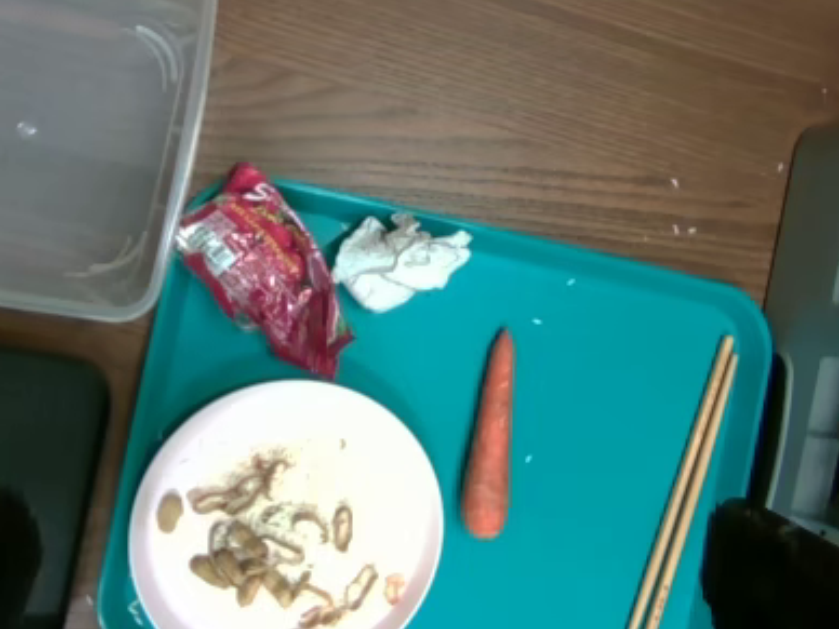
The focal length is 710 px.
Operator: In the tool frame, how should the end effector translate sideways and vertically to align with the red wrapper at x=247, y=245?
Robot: 0.07m left, 0.09m down
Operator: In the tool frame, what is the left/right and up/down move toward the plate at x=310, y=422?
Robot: 0.04m left, 0.20m down
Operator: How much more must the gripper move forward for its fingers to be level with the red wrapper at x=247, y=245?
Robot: Approx. 0.30m
